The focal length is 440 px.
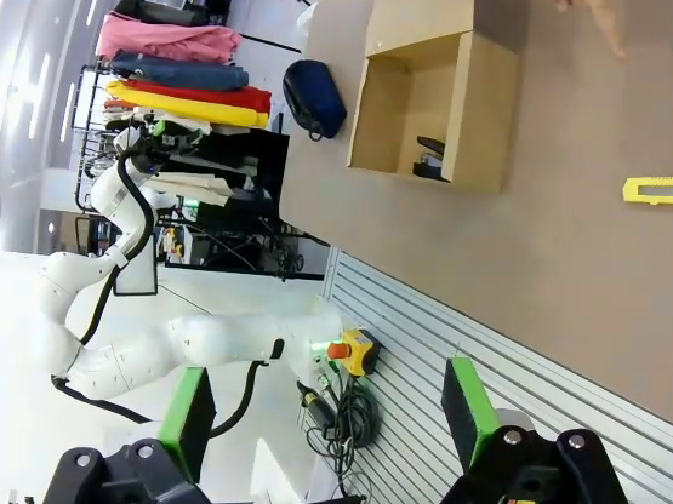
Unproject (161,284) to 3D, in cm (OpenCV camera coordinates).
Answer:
(-49.2, 9.2, 117.3)

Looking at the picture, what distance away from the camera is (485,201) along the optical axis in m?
0.53

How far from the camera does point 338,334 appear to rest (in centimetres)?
102.5

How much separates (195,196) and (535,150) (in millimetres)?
1804

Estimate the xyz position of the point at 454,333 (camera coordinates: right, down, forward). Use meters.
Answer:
(0.206, 0.143, 0.740)

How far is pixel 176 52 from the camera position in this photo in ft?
6.18

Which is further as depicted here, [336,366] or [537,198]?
[336,366]

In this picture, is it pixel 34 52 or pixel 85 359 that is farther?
pixel 34 52

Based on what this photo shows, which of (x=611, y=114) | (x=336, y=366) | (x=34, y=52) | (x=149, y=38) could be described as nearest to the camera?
(x=611, y=114)

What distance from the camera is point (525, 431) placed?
0.10m

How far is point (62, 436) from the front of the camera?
1.18 m

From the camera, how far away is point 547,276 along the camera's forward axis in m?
0.44

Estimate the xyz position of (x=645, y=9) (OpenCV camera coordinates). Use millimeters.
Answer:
(320, -246, 318)

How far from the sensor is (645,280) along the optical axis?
0.34m

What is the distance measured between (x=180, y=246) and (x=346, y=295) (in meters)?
2.38

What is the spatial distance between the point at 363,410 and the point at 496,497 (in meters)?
0.91

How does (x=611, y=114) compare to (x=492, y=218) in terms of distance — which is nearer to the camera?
(x=611, y=114)

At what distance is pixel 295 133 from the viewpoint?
108.3cm

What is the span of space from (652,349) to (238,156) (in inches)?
77.96

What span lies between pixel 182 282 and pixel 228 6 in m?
6.50

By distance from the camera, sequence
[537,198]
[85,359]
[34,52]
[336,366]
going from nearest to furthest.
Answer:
1. [537,198]
2. [85,359]
3. [336,366]
4. [34,52]

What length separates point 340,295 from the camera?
1097mm

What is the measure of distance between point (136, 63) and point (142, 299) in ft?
4.11
